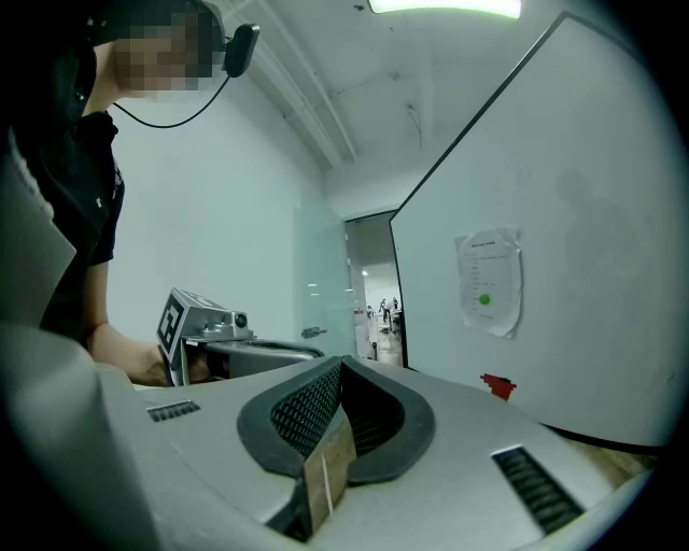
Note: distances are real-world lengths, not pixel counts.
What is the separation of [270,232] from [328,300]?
33.91 inches

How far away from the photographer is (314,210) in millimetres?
1689

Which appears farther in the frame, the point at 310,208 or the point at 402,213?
the point at 310,208

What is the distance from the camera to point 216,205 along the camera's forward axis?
0.80 m

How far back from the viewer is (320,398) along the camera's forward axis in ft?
0.27

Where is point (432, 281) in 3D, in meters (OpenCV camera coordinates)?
(0.351, 0.033, 0.608)

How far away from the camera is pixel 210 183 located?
29.70 inches

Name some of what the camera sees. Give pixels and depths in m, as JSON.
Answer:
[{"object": "paper", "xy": [490, 281], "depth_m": 0.358}]

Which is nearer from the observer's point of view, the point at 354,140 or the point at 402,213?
the point at 402,213

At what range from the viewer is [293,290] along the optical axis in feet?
4.29

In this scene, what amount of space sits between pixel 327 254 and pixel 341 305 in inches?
23.40

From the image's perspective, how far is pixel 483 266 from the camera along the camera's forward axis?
14.80 inches

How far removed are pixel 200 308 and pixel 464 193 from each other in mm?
663

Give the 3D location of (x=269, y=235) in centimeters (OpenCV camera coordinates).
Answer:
(-58.9, -29.8, 118.5)

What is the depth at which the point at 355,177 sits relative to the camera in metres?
2.17

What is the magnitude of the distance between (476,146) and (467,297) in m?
0.46

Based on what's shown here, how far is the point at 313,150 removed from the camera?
2.06 meters
